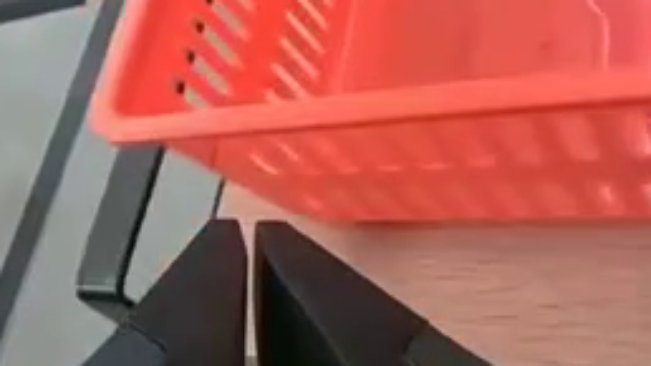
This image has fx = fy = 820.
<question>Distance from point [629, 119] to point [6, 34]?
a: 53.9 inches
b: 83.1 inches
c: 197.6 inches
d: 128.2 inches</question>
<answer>b: 83.1 inches</answer>
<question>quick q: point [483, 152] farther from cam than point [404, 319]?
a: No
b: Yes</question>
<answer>b: Yes</answer>
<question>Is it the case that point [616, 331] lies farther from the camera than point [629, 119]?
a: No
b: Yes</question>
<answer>b: Yes</answer>
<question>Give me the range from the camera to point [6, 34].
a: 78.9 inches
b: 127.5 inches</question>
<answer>a: 78.9 inches</answer>
